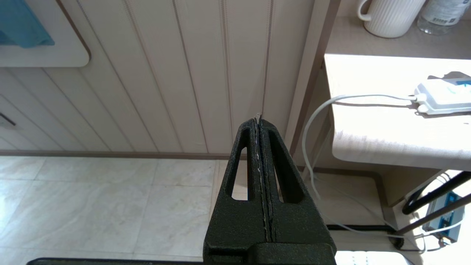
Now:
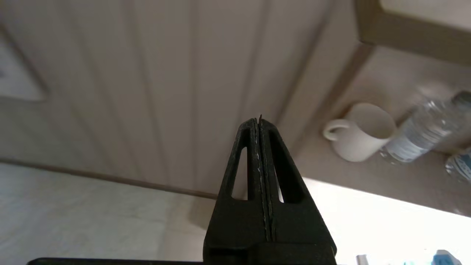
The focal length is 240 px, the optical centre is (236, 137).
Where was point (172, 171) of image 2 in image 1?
[209, 131]
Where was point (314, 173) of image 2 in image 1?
[354, 51]
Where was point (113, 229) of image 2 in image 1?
[161, 198]
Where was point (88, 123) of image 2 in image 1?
[127, 85]
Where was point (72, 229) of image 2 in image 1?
[124, 203]
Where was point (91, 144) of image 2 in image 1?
[132, 113]
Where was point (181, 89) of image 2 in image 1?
[209, 17]
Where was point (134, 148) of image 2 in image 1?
[171, 108]
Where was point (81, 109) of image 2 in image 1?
[120, 68]
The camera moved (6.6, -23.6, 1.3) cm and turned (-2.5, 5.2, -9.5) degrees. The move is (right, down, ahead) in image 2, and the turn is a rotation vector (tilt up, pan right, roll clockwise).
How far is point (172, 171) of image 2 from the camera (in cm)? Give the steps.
Match in image 1: (209, 131)
Lens distortion: small
With the camera's turn undone = (209, 131) rotated by (2.5, -5.2, 9.5) degrees = (189, 114)
Shift in y = 114 - 171 = -57 px
Pixels from centre = 114 - 137 = -23 px
Depth = (focal length * move down - pixels from centre * move ahead) / shift = (240 * (-23.6) - (-23) * 1.3) / (-57) = (-5664 - (-29.9)) / (-57) = -5634.1 / (-57) = 98.8 cm
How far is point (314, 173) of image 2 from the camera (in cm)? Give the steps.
Match in image 1: (354, 51)
Lens distortion: small
With the camera's turn undone = (354, 51) rotated by (2.5, -5.2, 9.5) degrees = (342, 61)
Shift in y = 61 - 173 = -112 px
Pixels from centre = 61 - 137 = -76 px
Depth = (focal length * move down - pixels from centre * move ahead) / shift = (240 * (-23.6) - (-76) * 1.3) / (-112) = (-5664 - (-98.8)) / (-112) = -5565.2 / (-112) = 49.7 cm
